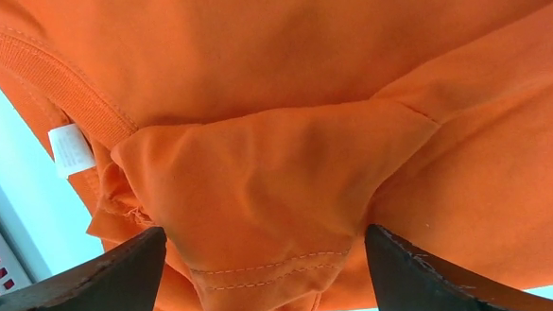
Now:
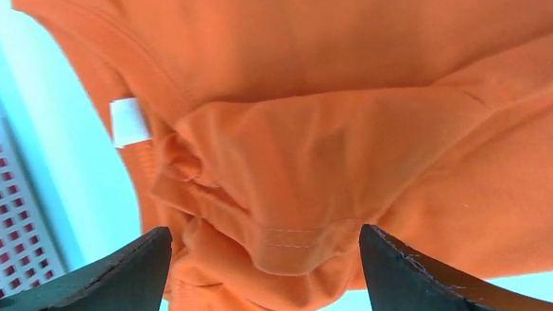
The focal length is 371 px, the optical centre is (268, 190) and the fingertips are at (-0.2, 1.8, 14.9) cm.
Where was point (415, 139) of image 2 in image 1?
[359, 161]
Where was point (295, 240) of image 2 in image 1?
[247, 279]
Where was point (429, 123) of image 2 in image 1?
[371, 142]
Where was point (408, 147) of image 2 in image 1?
[353, 170]
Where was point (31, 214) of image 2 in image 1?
out of view
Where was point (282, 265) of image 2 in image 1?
[235, 307]
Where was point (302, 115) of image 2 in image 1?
[238, 139]
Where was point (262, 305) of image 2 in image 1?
out of view
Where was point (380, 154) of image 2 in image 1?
[324, 179]
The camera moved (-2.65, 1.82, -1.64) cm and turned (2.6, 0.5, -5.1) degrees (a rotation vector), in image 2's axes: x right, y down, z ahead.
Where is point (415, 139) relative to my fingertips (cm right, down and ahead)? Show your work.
Same point in image 1: (359, 161)
Lens distortion: small
Corrected for the turn = (359, 161) rotated by (-2.6, -0.5, 5.1) degrees = (357, 186)
Shift in x = 357 - 415 = -58 px
Pixels from centre = 357 - 268 = 89 px
Depth = (focal length * move right - pixels from centre * move ahead) / shift = (371 * (-2.65) - 89 * (-1.64)) / (-58) = (-983.15 - (-145.96)) / (-58) = -837.19 / (-58) = 14.4 cm
Right of the camera = (x - centre x) * depth / focal length = (415 - 268) * 14.4 / 371 = 5.7 cm
Down from the camera = (y - centre y) * depth / focal length = (139 - 190) * 14.4 / 371 = -2.0 cm
From the fingertips = (right, down, depth) - fingertips = (5.7, -2.0, 14.4) - (-0.2, 1.8, 14.9) = (5.9, -3.8, -0.5) cm
Would closing now pinch that exact spot? no
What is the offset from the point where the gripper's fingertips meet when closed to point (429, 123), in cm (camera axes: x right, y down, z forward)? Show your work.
Same point in image 1: (371, 142)
Lens distortion: small
Corrected for the turn = (371, 142) rotated by (-2.6, -0.5, 5.1) degrees = (370, 168)
Shift in x = 370 - 429 = -59 px
Pixels from centre = 370 - 268 = 102 px
Depth = (focal length * move right - pixels from centre * move ahead) / shift = (371 * (-2.65) - 102 * (-1.64)) / (-59) = (-983.15 - (-167.28)) / (-59) = -815.87 / (-59) = 13.8 cm
Right of the camera = (x - centre x) * depth / focal length = (429 - 268) * 13.8 / 371 = 6.0 cm
Down from the camera = (y - centre y) * depth / focal length = (123 - 190) * 13.8 / 371 = -2.5 cm
From the fingertips = (right, down, depth) - fingertips = (6.0, -2.5, 13.8) - (-0.2, 1.8, 14.9) = (6.2, -4.3, -1.1) cm
Would closing now pinch that exact spot? no
